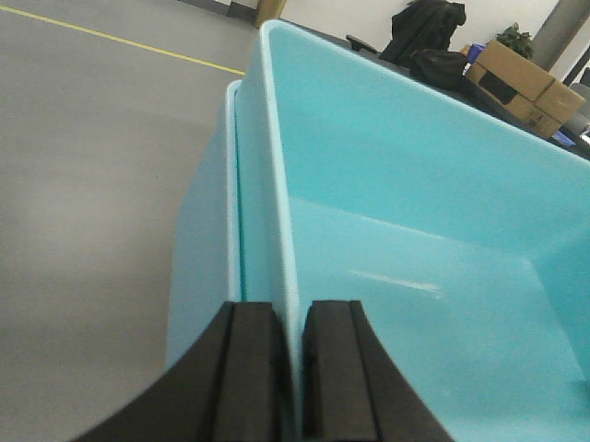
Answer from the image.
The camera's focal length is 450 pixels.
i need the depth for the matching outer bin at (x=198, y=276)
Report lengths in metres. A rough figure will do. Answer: 0.19 metres
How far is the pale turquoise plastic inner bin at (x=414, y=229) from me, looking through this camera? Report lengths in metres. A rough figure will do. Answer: 0.33 metres
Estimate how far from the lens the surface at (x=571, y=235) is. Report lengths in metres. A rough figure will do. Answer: 0.35 metres
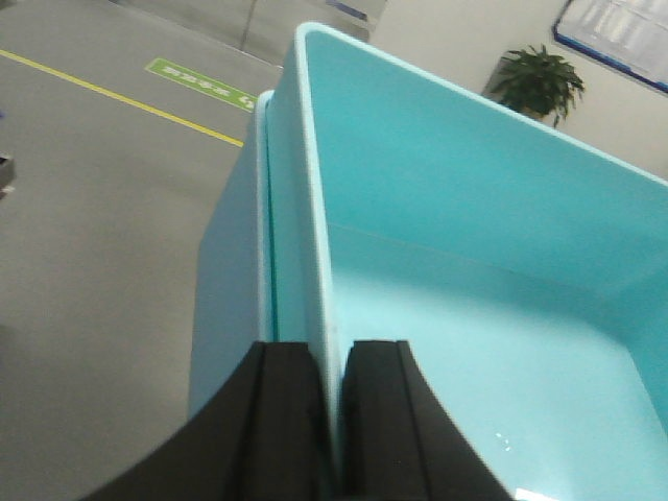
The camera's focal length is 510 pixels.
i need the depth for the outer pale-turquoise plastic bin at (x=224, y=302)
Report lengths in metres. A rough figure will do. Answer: 0.18 metres
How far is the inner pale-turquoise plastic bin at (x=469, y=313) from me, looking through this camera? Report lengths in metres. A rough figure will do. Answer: 0.28 metres
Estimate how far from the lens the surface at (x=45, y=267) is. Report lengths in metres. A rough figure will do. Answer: 1.49 metres
